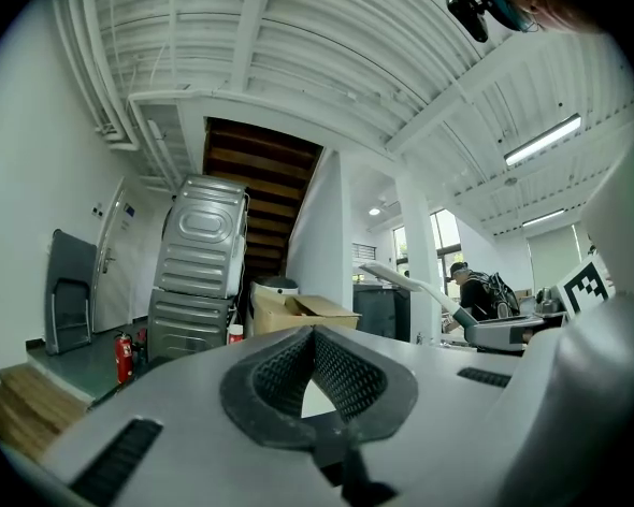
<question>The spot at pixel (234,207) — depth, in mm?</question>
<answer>about 1025 millimetres</answer>
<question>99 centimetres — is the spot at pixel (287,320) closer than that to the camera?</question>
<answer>yes</answer>
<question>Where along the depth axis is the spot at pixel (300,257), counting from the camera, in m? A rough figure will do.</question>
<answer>about 2.25 metres</answer>
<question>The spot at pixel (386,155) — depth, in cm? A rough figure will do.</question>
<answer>about 155 centimetres</answer>
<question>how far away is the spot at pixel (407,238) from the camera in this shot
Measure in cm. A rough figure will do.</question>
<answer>about 169 centimetres</answer>
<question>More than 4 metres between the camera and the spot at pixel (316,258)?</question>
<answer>no</answer>
